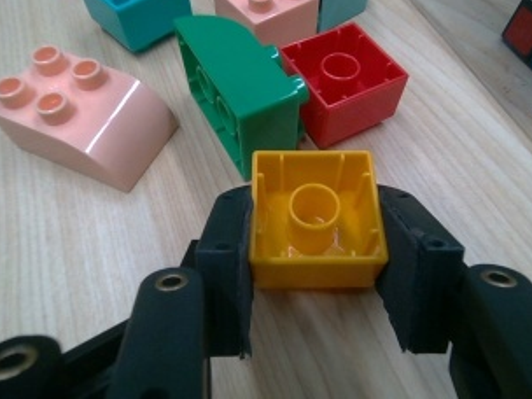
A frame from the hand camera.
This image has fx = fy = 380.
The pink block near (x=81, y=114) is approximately 3 cm in width.
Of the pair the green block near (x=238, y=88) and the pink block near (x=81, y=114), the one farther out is the pink block.
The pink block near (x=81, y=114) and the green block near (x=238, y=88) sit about 6 cm from each other.
